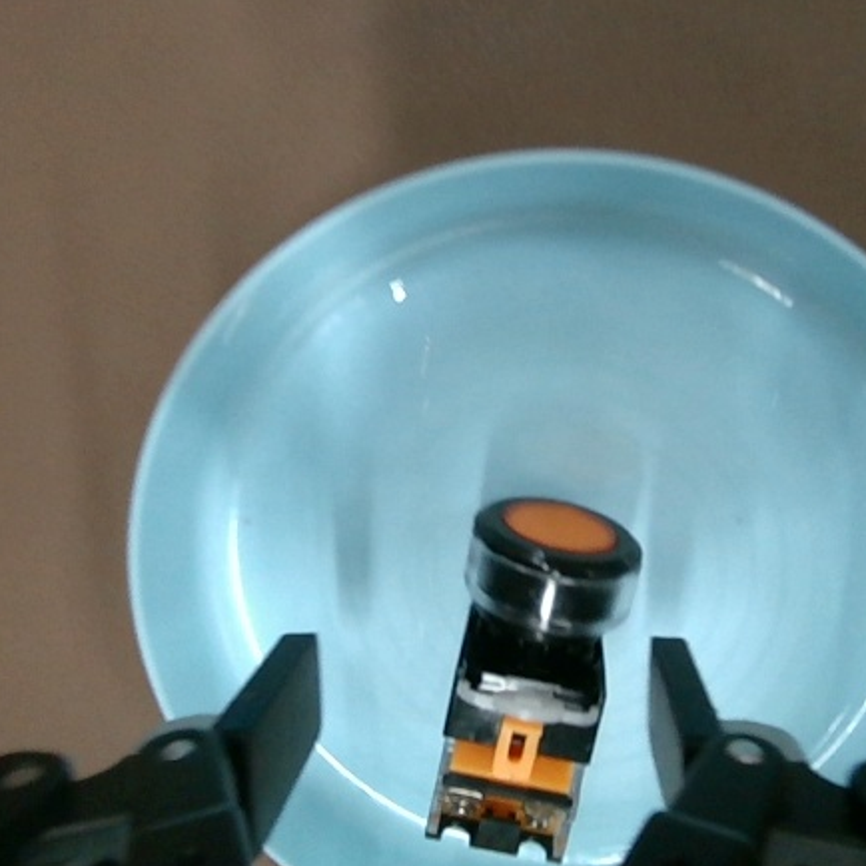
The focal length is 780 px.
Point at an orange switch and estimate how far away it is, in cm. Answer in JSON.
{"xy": [529, 685], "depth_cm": 14.3}
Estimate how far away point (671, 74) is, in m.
0.159
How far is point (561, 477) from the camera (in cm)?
17.3
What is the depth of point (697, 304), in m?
0.161
